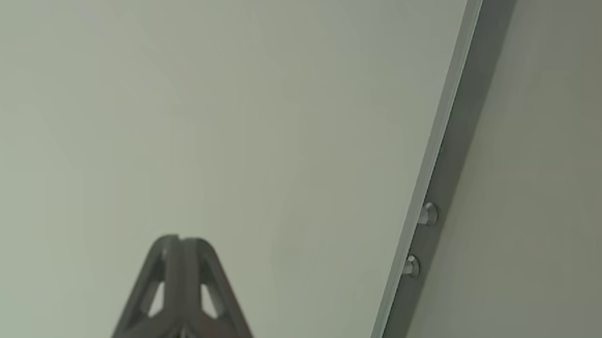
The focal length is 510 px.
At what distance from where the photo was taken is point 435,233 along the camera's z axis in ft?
2.963

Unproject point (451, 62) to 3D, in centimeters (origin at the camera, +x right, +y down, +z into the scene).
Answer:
(18.8, -13.6, 74.4)

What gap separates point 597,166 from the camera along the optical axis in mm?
636

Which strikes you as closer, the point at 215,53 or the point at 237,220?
the point at 215,53

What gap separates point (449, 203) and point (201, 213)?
1.298 feet

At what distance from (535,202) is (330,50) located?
31.4cm

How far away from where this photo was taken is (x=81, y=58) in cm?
58.1

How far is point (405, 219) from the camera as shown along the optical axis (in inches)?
32.92

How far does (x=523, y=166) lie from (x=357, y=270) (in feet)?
0.897

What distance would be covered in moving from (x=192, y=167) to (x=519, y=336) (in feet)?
1.566

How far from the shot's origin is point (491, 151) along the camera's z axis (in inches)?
31.06

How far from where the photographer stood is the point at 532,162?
72.4cm

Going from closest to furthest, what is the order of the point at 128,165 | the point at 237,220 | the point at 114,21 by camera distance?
the point at 114,21 → the point at 128,165 → the point at 237,220

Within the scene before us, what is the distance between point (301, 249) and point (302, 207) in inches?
2.92

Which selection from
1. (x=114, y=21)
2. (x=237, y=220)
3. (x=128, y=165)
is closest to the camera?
(x=114, y=21)

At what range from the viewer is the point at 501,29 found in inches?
30.68

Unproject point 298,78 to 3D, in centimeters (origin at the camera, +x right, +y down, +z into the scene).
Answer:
(-0.6, -11.6, 68.4)

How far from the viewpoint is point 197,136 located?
2.201 ft

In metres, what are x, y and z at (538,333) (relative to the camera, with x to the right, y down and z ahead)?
(0.287, 0.205, 0.702)

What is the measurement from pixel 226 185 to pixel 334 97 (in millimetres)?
185

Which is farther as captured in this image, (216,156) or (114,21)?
(216,156)

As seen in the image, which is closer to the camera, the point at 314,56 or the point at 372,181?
the point at 314,56

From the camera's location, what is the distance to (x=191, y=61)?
629 millimetres
